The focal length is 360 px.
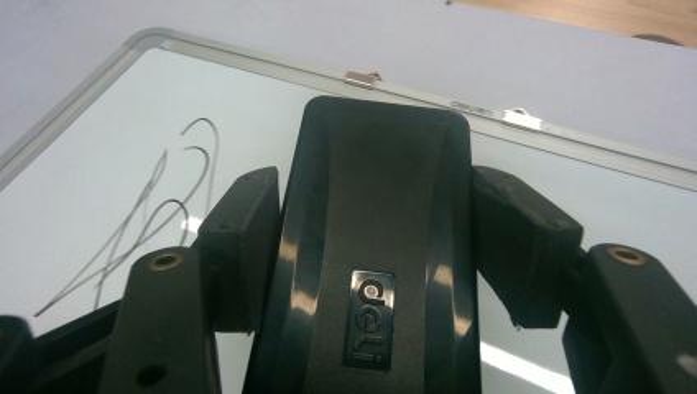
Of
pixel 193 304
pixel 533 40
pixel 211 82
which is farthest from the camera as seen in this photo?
pixel 533 40

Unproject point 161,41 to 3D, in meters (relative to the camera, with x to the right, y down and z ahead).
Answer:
(-0.124, -0.104, 0.237)

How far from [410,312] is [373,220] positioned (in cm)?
2.1

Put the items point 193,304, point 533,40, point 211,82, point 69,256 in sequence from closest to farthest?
point 193,304, point 69,256, point 211,82, point 533,40

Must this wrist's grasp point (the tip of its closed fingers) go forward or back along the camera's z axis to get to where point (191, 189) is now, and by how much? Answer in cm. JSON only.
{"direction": "forward", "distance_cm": 6.9}

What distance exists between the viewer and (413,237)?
0.261ft

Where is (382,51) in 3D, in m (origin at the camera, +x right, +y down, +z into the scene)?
(0.023, -0.098, 0.240)

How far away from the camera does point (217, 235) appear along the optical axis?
0.219 feet

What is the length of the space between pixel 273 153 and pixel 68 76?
172mm

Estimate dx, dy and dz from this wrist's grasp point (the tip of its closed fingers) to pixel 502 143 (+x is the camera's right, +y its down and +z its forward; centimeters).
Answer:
(7.1, -3.4, 7.2)

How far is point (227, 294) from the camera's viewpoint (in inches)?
2.78

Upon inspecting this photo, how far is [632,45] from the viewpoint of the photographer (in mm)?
233

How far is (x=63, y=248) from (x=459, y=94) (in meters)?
0.226

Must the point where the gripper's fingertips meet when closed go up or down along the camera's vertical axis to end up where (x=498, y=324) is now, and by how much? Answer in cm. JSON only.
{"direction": "down", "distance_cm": 4.5}

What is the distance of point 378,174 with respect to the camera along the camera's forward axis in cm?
8.7

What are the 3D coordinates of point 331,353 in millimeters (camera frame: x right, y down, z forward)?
(-3, 30, 68)

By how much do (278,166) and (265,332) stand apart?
0.403ft

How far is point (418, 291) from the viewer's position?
7.4cm

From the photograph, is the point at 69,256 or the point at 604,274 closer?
the point at 604,274

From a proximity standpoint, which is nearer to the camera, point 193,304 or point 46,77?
point 193,304

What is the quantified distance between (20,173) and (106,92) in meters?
0.064

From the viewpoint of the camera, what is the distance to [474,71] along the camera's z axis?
8.89 inches

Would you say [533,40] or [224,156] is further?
[533,40]

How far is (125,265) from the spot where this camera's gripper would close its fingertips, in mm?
124

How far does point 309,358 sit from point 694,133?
0.243m

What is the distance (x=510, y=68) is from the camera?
0.741 feet

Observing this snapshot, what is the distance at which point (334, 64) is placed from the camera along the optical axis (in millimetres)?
235
